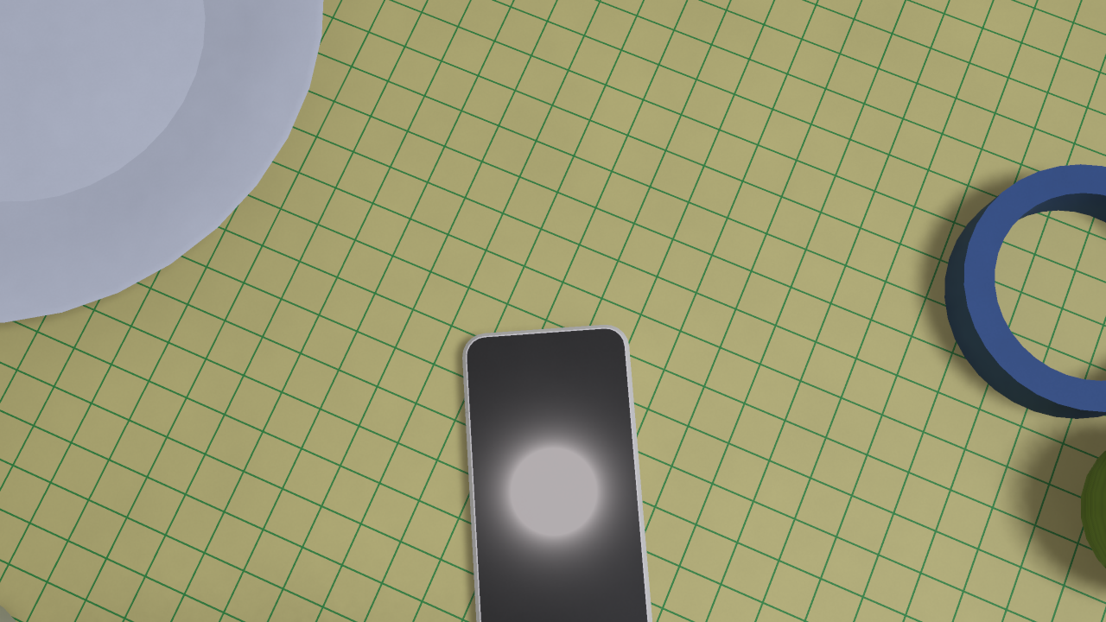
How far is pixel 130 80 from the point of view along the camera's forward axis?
0.491 meters

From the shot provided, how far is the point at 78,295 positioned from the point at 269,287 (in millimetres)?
75

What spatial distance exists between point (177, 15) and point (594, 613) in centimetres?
31.3

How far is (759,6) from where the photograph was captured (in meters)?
0.497

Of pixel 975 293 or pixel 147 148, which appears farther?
pixel 147 148

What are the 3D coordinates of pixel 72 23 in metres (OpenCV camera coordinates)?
(-0.212, -0.127, 0.497)

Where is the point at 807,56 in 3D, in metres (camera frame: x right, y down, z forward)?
(0.111, -0.111, 0.492)

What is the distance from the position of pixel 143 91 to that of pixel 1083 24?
41.1 cm

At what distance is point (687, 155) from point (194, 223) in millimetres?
208

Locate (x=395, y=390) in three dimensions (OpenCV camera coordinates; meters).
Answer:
(-0.065, 0.033, 0.465)

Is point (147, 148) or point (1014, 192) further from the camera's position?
point (147, 148)

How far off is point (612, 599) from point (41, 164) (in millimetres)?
303

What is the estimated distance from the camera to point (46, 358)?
471 mm

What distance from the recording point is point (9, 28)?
1.632ft

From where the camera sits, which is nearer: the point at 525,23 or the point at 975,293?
the point at 975,293

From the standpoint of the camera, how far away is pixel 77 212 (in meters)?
0.476

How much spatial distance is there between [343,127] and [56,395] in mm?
164

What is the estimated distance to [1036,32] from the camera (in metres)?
0.492

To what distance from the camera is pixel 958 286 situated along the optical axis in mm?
451

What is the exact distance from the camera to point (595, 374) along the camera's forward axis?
1.497 ft

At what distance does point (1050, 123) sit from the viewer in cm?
48.3
